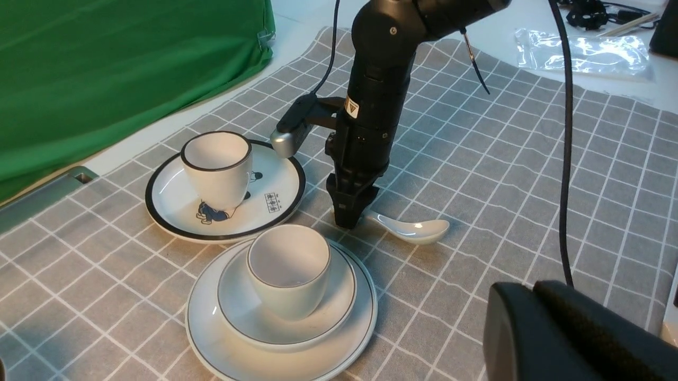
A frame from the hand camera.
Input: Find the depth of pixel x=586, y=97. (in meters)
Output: 0.802m
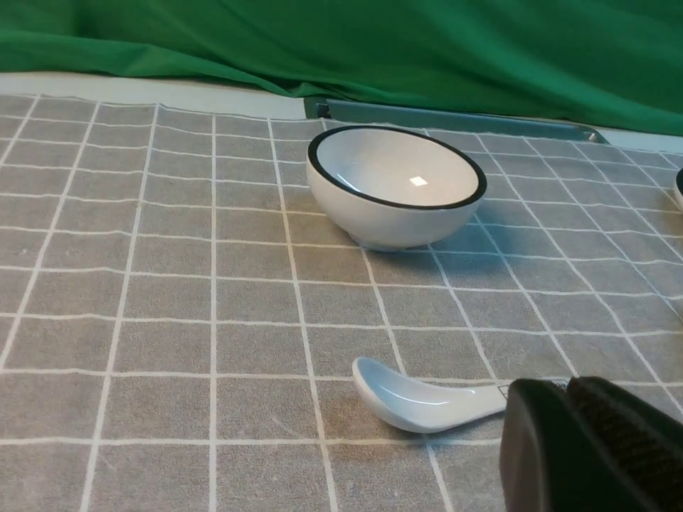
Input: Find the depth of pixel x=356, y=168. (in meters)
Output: 0.429m
